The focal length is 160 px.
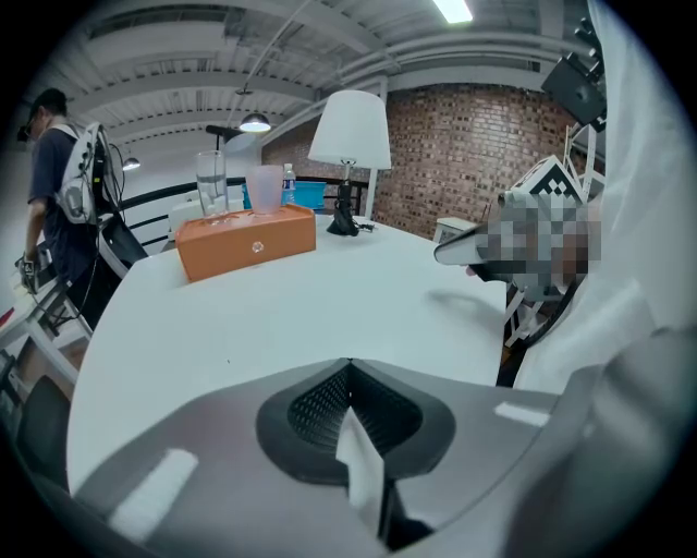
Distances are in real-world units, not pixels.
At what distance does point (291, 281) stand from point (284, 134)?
536.4 cm

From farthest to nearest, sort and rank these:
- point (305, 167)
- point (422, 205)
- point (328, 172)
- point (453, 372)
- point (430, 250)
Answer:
point (305, 167) > point (328, 172) > point (422, 205) > point (430, 250) > point (453, 372)

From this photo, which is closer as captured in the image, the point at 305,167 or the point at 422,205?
the point at 422,205

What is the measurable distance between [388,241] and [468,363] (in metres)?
0.366

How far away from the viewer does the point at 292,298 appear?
20.5 cm

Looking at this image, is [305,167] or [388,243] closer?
[388,243]

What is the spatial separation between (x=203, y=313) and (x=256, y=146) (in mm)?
6441

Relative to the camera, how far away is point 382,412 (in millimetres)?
76

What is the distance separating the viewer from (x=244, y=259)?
253 millimetres

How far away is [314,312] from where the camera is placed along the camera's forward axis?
0.617 ft

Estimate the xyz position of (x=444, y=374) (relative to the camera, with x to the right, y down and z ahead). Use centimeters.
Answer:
(9.0, 9.0, 12.7)

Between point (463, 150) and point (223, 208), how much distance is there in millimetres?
2243

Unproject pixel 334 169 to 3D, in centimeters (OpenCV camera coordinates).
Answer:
(-24.4, -203.6, 274.2)

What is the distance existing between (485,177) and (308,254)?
2.068 metres

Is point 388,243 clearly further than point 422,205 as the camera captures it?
No

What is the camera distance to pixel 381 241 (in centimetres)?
44.2

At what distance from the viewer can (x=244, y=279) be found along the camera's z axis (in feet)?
0.755

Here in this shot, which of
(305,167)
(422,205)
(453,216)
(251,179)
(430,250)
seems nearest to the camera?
(251,179)

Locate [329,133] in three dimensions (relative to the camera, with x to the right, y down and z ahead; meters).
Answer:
(-0.041, -0.319, 0.292)

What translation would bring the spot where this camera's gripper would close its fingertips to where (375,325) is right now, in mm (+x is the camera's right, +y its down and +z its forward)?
(23, 0, 68)

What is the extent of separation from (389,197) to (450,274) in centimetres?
224.6

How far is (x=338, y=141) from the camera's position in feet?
0.953

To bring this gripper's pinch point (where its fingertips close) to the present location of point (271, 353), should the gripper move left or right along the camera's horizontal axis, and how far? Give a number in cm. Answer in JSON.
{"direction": "left", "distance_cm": 7.8}

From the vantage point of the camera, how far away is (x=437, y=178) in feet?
5.420

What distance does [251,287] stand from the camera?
0.708 feet

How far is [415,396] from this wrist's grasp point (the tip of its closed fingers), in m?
0.052

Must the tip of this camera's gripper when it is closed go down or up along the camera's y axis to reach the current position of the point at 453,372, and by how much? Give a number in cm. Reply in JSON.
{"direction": "down", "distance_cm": 3.7}
